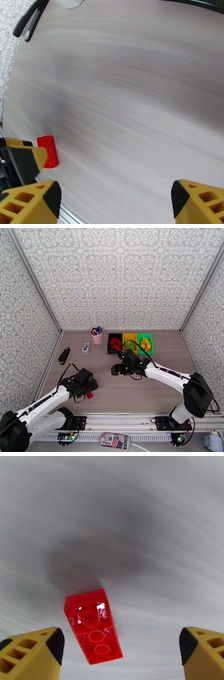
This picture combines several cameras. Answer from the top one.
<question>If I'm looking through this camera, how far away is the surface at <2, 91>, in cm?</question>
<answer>Around 50.1 centimeters.</answer>
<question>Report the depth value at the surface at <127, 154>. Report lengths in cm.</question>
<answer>Around 21.0 centimeters.</answer>
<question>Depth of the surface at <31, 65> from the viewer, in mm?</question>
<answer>Around 348 millimeters.</answer>
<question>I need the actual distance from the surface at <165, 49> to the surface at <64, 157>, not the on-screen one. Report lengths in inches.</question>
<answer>Around 9.8 inches.</answer>
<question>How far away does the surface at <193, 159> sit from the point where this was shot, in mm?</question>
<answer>Around 164 millimeters.</answer>
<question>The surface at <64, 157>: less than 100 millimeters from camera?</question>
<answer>No.</answer>
